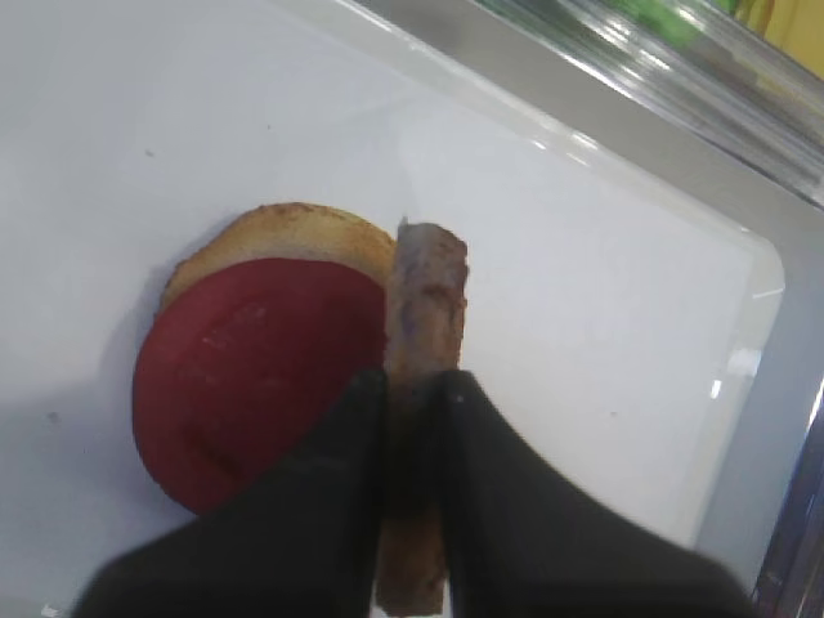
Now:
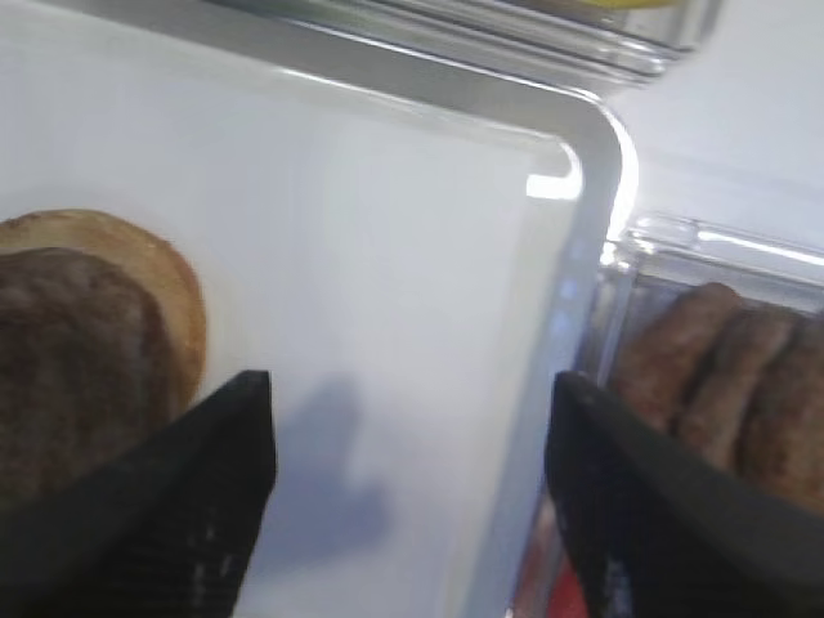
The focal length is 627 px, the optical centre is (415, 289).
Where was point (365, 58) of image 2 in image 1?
[652, 131]
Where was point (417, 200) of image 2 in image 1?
[648, 276]
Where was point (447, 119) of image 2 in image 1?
[685, 204]
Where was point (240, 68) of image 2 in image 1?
[512, 106]
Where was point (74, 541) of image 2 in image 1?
on the gripper
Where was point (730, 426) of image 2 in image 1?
out of view
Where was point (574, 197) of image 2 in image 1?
[776, 304]
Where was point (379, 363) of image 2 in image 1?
[586, 434]
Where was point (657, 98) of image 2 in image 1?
out of view
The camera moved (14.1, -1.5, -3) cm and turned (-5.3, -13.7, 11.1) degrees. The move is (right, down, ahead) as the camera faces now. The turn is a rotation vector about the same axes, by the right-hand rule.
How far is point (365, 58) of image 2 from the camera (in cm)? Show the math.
Match in image 1: (652, 131)
Lens distortion: small
With the camera's turn undone = (652, 131) rotated by (5.3, 13.7, -11.1) degrees = (806, -24)
Shift in x = 806 - 365 = 441 px
Pixels from centre = 806 - 415 = 391 px
Depth = (focal length · move right - pixels from centre · move ahead) / shift = (627 · 14.1 - 391 · (-3)) / 441 = (8840.7 - (-1173)) / 441 = 10013.7 / 441 = 22.7 cm
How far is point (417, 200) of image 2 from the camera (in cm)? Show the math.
Match in image 1: (648, 276)
Lens distortion: small
With the camera's turn undone = (648, 276) rotated by (5.3, 13.7, -11.1) degrees = (828, 145)
Shift in x = 828 - 417 = 411 px
Pixels from centre = 828 - 415 = 413 px
Depth = (focal length · move right - pixels from centre · move ahead) / shift = (627 · 14.1 - 413 · (-3)) / 411 = (8840.7 - (-1239)) / 411 = 10079.7 / 411 = 24.5 cm
